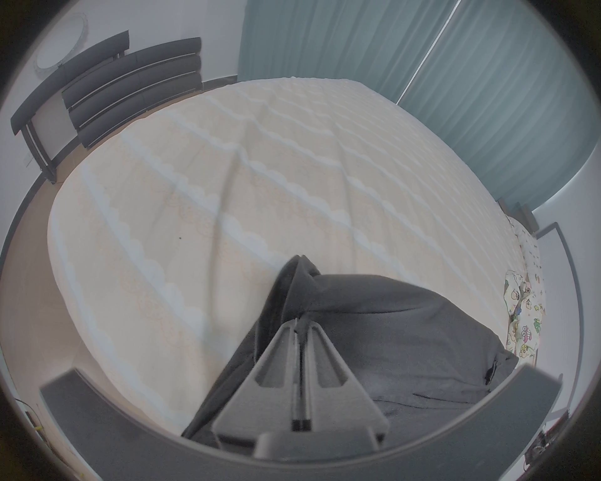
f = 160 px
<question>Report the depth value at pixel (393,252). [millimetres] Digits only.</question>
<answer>172</answer>
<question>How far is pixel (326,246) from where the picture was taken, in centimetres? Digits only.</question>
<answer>15.2</answer>
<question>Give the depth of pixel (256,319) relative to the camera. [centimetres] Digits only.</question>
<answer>10.8</answer>
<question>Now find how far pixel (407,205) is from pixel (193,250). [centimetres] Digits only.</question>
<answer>28.0</answer>
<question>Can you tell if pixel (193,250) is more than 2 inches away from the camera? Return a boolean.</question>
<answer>true</answer>
